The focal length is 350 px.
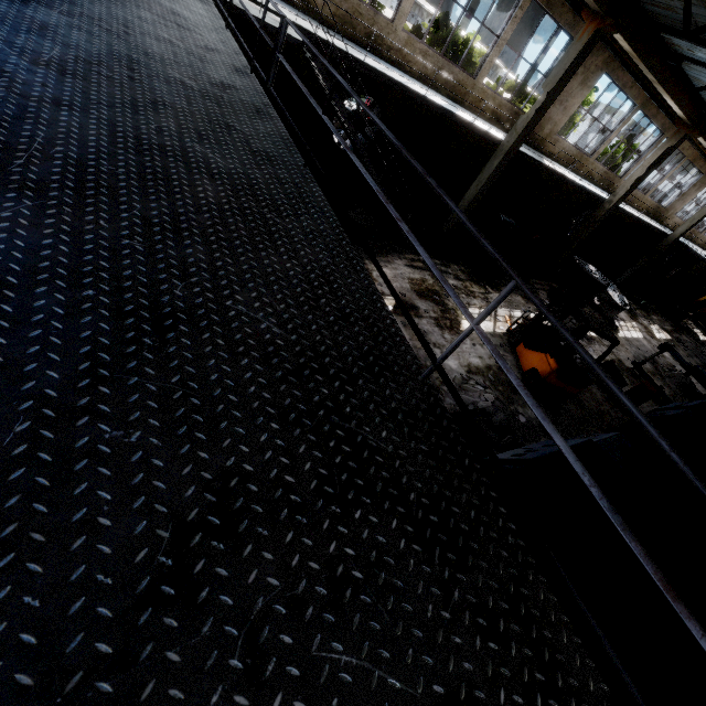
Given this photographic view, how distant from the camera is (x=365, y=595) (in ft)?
3.40

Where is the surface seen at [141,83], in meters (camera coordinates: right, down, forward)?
(-1.52, -1.95, 2.55)

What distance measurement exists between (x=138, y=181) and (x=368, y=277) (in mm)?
1331

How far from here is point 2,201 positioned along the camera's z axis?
135 cm

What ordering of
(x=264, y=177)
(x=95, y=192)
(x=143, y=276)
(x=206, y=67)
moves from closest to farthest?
(x=143, y=276)
(x=95, y=192)
(x=264, y=177)
(x=206, y=67)

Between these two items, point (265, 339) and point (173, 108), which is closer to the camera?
point (265, 339)

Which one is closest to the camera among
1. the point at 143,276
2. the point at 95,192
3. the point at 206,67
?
the point at 143,276

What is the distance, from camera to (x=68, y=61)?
2279mm

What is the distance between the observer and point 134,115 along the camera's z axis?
221cm

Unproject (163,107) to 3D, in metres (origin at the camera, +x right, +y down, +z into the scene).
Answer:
(-1.32, -1.71, 2.46)

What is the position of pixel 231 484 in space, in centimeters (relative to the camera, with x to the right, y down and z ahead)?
(-37, 40, 107)

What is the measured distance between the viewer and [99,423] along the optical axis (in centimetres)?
101

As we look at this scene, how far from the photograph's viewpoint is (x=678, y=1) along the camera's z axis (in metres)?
11.6

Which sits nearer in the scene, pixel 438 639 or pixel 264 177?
pixel 438 639

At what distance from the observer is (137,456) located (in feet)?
3.29

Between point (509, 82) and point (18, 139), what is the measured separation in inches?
1678

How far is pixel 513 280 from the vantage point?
4.61 ft

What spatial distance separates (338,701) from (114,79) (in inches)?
137

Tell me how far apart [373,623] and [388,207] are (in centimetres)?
188

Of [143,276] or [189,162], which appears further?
[189,162]

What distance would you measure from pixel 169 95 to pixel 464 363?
28.6 feet

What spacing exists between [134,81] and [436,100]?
37.1 ft

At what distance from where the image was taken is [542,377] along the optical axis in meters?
9.84
